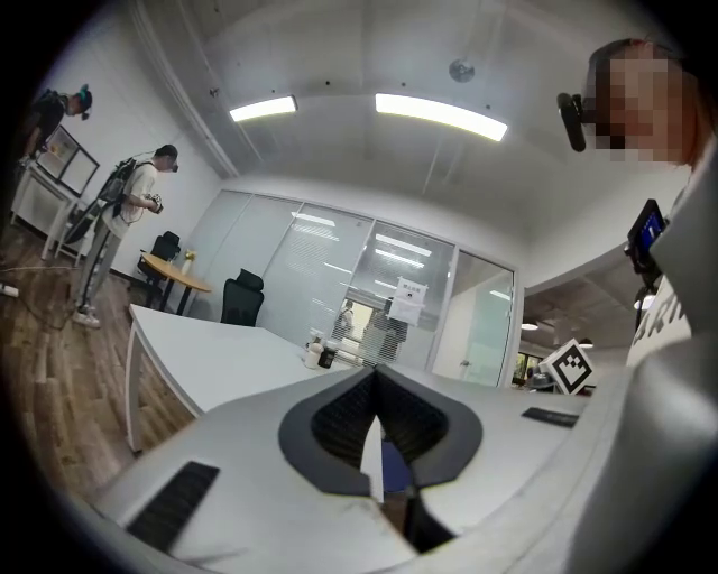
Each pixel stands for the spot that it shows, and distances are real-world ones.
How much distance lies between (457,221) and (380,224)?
107.7 cm

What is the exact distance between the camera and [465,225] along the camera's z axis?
6.883 feet

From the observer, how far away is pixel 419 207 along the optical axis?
7.185 feet

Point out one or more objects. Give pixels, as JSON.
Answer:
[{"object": "table", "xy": [213, 360]}]

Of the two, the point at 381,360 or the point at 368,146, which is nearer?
the point at 381,360

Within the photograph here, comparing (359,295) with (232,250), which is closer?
(359,295)

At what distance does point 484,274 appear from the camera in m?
1.959

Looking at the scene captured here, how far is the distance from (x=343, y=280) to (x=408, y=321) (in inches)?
33.28

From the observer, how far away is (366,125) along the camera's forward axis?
192.8 centimetres

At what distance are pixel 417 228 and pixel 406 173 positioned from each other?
1089 millimetres

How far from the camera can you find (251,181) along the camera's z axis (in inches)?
98.51

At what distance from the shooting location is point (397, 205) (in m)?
2.206

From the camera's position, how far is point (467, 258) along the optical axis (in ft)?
6.613

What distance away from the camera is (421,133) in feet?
5.971

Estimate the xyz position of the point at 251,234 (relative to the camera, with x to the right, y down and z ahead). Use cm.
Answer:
(-168.1, -69.0, 215.7)

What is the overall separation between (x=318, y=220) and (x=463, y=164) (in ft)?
7.520

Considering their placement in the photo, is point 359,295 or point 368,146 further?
point 368,146

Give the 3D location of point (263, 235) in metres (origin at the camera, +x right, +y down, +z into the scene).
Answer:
(-1.466, -0.652, 2.137)
